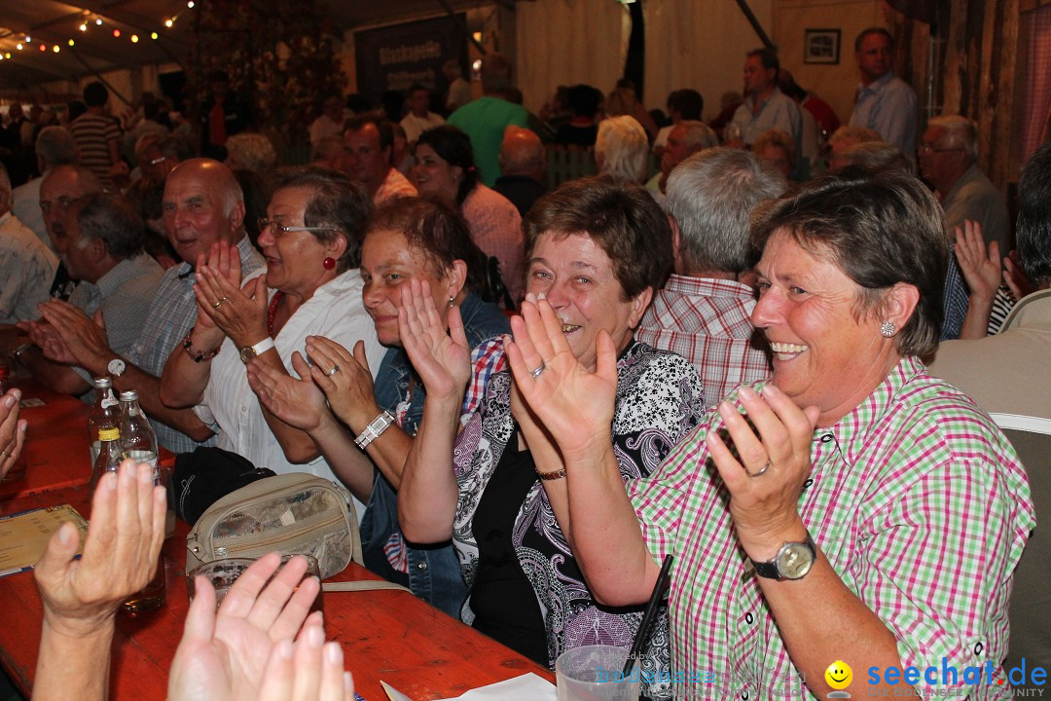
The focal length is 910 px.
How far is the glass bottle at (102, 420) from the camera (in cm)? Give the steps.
Endpoints: (98, 378), (92, 467)
Real size ≈ 27.7 cm
Size in the image = √((98 - 92)² + (467 - 378)²) = 89 px
Depth = focal length · real size / size in the image = 910 · 27.7 / 89 = 283.2 cm
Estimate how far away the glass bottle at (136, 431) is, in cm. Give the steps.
Endpoints: (133, 390), (154, 472)
Real size ≈ 22.3 cm
Size in the image = √((154 - 133)² + (472 - 390)²) = 85 px
Depth = focal length · real size / size in the image = 910 · 22.3 / 85 = 238.7 cm
